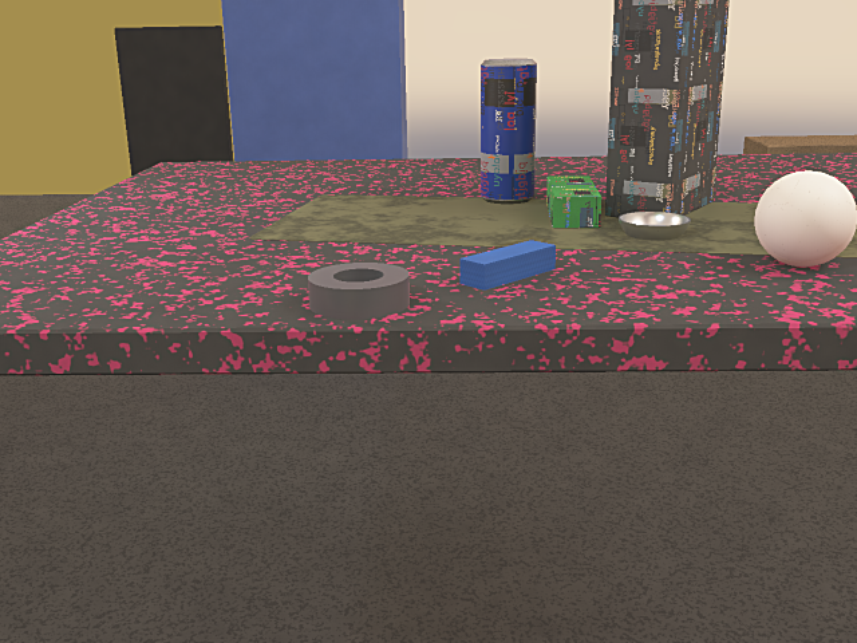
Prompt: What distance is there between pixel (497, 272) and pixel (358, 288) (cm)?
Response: 11.0cm

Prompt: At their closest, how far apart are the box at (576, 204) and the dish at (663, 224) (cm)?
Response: 1.8cm

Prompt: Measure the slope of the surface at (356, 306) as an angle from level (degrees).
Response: 90 deg

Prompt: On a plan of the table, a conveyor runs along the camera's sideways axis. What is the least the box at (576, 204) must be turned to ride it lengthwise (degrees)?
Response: 86 deg

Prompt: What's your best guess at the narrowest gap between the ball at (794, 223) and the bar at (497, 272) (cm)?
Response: 14.1cm

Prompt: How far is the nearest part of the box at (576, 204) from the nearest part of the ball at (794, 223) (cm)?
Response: 14.4cm

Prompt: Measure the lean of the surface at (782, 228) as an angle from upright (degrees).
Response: 3 deg

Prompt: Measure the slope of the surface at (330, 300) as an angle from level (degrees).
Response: 90 deg

